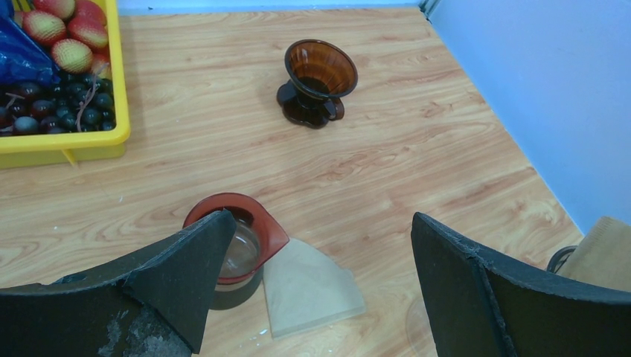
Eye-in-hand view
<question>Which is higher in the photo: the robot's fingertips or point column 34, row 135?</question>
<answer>point column 34, row 135</answer>
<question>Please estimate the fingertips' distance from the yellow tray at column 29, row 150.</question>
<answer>around 32.5 centimetres</answer>
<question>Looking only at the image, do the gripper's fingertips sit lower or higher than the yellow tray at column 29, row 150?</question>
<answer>lower</answer>
